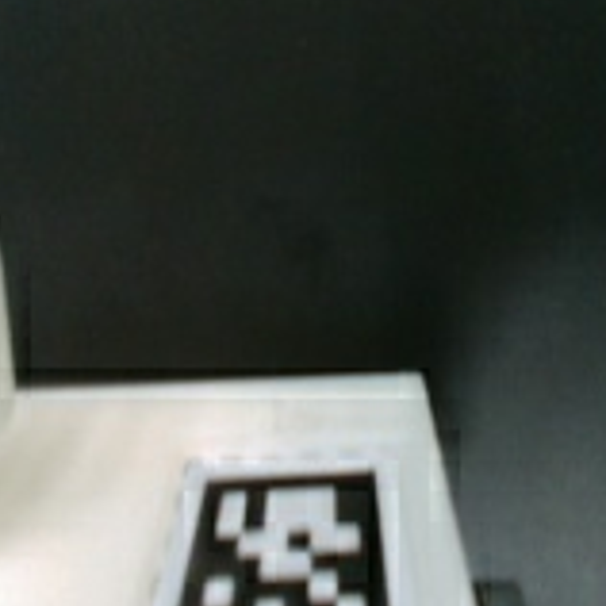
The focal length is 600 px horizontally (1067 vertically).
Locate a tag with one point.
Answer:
[293,569]

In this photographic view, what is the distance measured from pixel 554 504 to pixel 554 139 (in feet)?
0.11

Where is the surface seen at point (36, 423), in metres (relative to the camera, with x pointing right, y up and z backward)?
(-0.039, -0.010, -0.093)

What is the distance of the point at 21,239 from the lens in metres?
0.10

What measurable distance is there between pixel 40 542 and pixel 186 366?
0.100 ft

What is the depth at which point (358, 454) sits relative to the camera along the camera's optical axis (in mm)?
82

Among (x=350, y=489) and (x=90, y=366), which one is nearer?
(x=350, y=489)

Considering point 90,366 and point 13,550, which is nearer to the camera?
point 13,550

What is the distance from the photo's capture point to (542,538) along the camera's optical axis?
0.10 metres

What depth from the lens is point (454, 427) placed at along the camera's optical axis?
0.326 feet

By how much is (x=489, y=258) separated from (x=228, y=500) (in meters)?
0.05

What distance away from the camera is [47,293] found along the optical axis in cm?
10.0

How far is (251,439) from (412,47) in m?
0.04

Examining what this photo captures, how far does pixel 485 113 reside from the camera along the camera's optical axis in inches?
3.59

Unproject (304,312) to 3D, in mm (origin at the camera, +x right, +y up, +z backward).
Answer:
(0, -1, -98)

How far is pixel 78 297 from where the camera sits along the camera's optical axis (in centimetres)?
10.0

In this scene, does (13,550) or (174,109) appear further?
(174,109)

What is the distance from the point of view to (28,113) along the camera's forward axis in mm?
96
